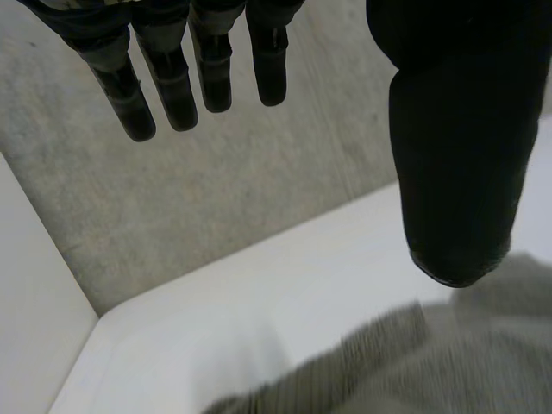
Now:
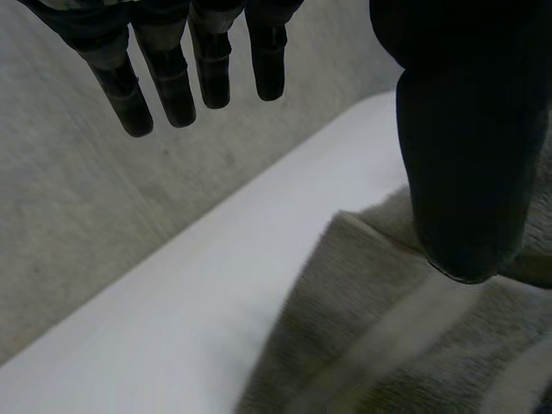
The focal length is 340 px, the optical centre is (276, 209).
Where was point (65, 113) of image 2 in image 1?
[303, 62]
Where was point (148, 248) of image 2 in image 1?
[335, 202]
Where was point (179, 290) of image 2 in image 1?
[388, 242]
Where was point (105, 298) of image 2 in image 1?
[296, 235]
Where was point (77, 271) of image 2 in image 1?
[275, 205]
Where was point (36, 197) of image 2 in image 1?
[263, 132]
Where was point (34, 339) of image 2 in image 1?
[232, 252]
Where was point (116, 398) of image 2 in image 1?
[348, 314]
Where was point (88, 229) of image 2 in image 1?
[293, 171]
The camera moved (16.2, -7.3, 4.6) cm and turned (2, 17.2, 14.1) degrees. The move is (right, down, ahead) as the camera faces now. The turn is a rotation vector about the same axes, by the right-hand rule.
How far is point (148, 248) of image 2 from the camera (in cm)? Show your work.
Match in image 1: (335, 202)
Lens distortion: small
Without the rotation = (335, 202) rotated by (-2, -17.2, -14.1) degrees = (231, 212)
Parallax in x = 231 - 148 = 83 px
Pixels from centre = 231 - 276 = -45 px
Depth = (focal length * move right - pixels from centre * move ahead) / parallax = (340 * 16.2 - (-45) * 4.6) / 83 = (5508 - (-207)) / 83 = 5715 / 83 = 68.9 cm
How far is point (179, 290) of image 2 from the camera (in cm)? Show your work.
Match in image 1: (388, 242)
Lens distortion: small
Without the rotation = (388, 242) rotated by (-2, -17.2, -14.1) degrees = (289, 237)
Parallax in x = 289 - 179 = 110 px
Pixels from centre = 289 - 276 = 13 px
Depth = (focal length * move right - pixels from centre * move ahead) / parallax = (340 * 16.2 - 13 * 4.6) / 110 = (5508 - 59.8) / 110 = 5448.2 / 110 = 49.5 cm
